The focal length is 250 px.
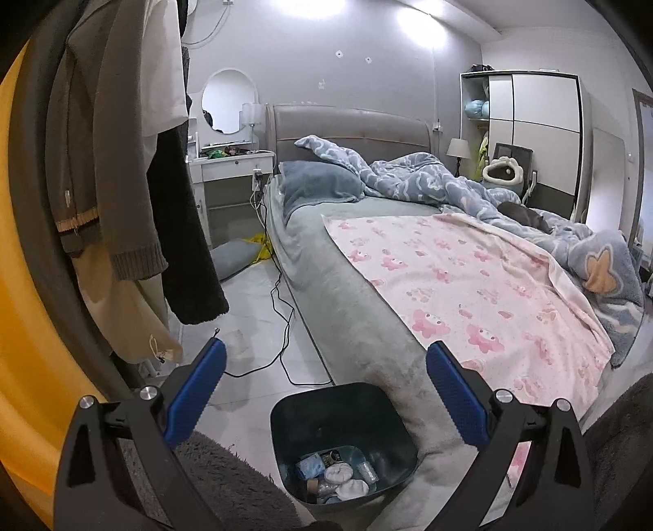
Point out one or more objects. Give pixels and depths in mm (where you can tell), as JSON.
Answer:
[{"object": "rack", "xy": [122, 184], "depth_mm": 248}, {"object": "grey shaggy rug", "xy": [229, 481]}, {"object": "black cable", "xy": [284, 348]}, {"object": "dark trash bin", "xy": [338, 416], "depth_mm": 471}]

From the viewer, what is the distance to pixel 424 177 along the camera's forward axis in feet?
3.571

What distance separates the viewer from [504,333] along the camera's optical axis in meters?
0.308

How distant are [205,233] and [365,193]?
3.511 ft

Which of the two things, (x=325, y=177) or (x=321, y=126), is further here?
(x=321, y=126)

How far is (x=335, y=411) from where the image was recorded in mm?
461

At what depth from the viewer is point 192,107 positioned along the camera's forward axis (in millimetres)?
1367

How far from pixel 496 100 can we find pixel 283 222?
2561mm

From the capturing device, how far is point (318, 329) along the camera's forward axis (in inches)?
29.00

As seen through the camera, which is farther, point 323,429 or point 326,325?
point 326,325

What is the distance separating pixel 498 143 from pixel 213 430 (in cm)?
298.7

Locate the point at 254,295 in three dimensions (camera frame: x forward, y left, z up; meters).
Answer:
(1.229, 0.355, -0.123)

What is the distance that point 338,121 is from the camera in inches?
67.20

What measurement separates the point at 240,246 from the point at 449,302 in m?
1.373

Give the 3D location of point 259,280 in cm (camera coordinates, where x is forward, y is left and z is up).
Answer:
(135.5, 35.9, -5.6)

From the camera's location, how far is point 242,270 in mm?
1461

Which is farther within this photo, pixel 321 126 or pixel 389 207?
pixel 321 126

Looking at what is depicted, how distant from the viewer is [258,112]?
56.74 inches
